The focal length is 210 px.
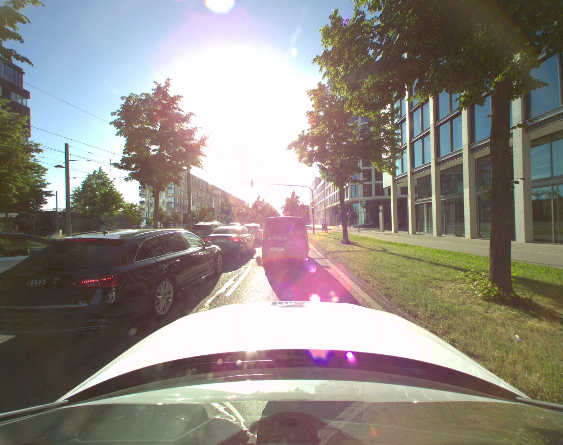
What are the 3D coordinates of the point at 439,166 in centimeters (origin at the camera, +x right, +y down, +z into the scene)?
(1484, -525, 2034)

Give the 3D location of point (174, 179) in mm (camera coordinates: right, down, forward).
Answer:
(-8201, -3030, 15551)

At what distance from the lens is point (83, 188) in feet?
107

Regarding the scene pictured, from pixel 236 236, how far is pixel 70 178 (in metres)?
20.6

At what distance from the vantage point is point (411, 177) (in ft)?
80.4

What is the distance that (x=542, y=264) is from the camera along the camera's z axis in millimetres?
7155

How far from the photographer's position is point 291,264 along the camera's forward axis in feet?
25.2

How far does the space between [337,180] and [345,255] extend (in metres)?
6.08

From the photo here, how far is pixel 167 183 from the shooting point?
15.2 metres

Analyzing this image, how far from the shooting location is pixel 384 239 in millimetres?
18427

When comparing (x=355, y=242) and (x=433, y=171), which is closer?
(x=355, y=242)

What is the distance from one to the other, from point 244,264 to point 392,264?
5133 millimetres

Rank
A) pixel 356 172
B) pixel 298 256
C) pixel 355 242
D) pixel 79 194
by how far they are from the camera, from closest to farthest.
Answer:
pixel 298 256 < pixel 356 172 < pixel 355 242 < pixel 79 194

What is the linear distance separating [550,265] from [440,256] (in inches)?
113

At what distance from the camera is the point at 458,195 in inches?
786

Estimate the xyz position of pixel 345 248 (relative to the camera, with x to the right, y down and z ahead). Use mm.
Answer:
(3073, 1393, 10722)

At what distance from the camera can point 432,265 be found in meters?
6.72

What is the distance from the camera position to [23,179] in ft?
47.5

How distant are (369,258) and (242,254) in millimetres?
5428

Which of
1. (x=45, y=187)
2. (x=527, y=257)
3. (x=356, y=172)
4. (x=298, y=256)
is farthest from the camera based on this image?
(x=45, y=187)

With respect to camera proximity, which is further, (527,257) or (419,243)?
(419,243)

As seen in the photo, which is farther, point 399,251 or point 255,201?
point 255,201

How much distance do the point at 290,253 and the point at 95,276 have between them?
5649 millimetres
